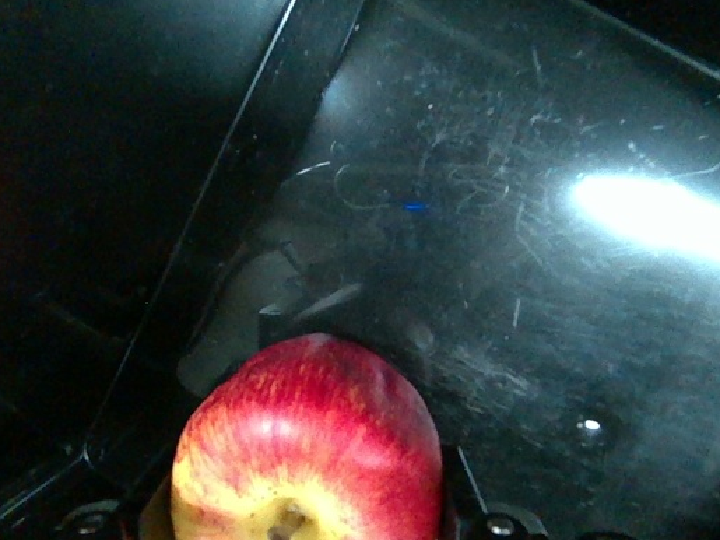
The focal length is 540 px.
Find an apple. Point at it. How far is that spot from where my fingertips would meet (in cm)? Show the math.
Where the fingertips would meet: at (311, 490), depth ≈ 16.4 cm
Apple: at (305, 479), depth ≈ 12.6 cm
Ahead = object depth − fingertip depth = 12.6 − 16.4 = -3.8 cm
Right of the fingertips ≈ 0.1 cm
Down from the fingertips ≈ -1.7 cm
Straight-line distance = √(ahead² + right² + down²) = √((-3.8)² + 0.1² + (-1.7)²) = 4.2 cm
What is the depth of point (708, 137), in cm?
15.5
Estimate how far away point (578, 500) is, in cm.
17.9
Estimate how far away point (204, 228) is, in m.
0.183
